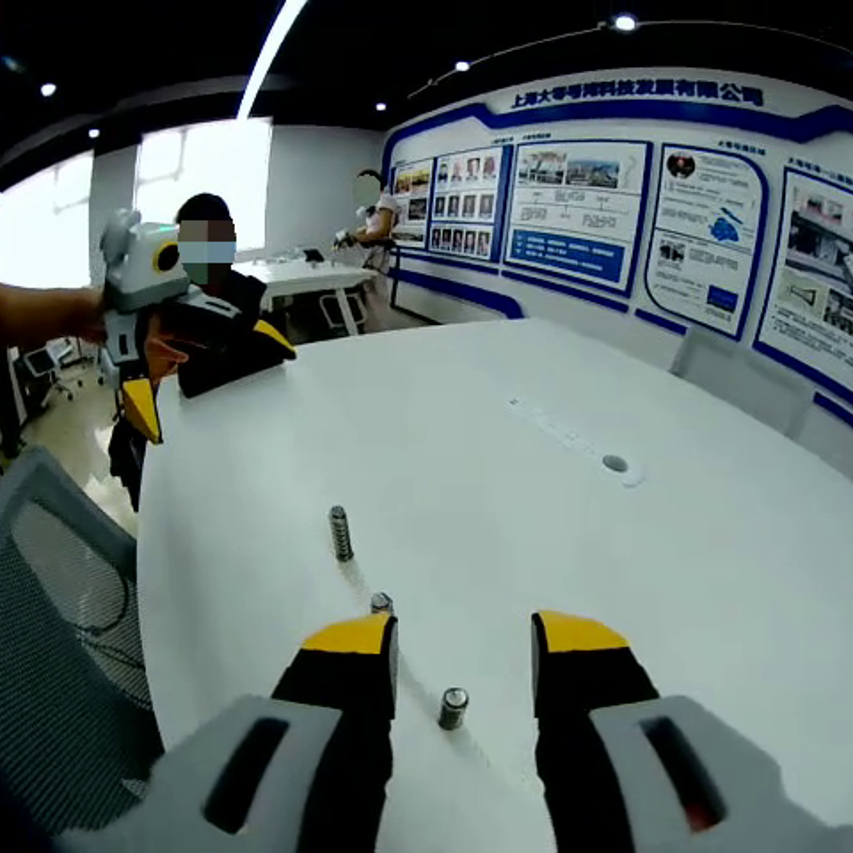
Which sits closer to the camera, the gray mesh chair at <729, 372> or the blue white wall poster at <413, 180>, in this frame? the gray mesh chair
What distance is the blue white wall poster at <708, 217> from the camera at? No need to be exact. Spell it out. one thousand four hundred sixty-eight millimetres
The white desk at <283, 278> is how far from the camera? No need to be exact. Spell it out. one thousand nine hundred thirty-one millimetres
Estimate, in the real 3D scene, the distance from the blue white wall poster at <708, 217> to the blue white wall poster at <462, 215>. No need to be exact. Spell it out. two thousand two hundred twenty-five millimetres
